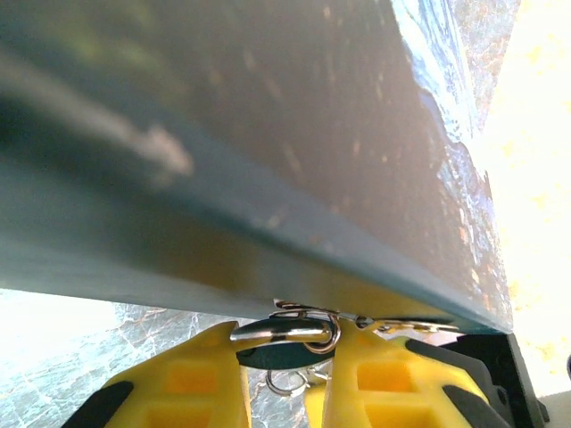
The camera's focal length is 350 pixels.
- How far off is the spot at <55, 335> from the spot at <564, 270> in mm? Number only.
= 607
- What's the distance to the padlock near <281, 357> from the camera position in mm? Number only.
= 77
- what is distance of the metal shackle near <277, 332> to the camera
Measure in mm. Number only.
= 76
